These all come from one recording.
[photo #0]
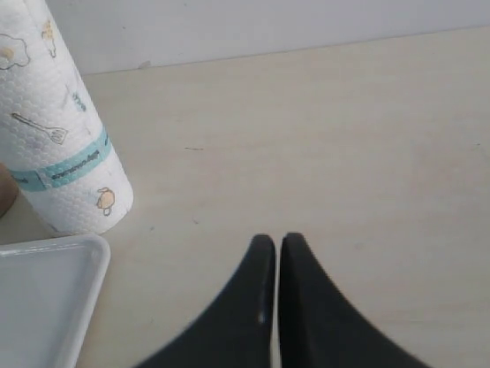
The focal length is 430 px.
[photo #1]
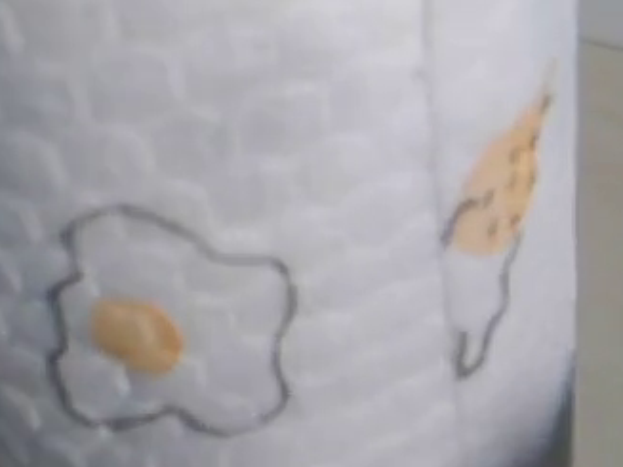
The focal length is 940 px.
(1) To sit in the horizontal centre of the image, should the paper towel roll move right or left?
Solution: right
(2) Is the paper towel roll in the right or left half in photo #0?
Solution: left
